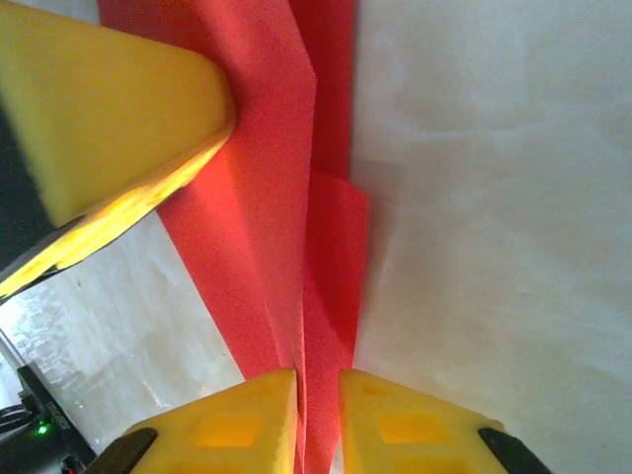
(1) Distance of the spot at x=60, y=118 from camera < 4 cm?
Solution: No
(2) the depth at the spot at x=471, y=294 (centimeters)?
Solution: 7 cm
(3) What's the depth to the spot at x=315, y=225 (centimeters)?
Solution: 8 cm
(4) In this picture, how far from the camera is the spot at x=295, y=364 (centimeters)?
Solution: 10 cm
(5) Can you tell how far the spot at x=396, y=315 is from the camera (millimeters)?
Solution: 83 mm
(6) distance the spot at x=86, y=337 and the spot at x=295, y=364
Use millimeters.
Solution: 198 mm
